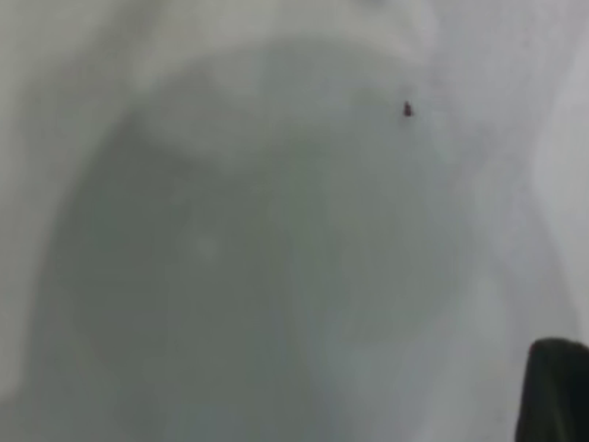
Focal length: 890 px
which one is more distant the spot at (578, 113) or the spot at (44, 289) spot at (578, 113)
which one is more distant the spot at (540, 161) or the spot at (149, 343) spot at (540, 161)
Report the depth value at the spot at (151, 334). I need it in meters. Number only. 0.208
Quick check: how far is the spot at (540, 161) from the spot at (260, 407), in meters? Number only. 0.150
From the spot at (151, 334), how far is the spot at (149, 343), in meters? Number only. 0.002
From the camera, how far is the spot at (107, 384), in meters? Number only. 0.199
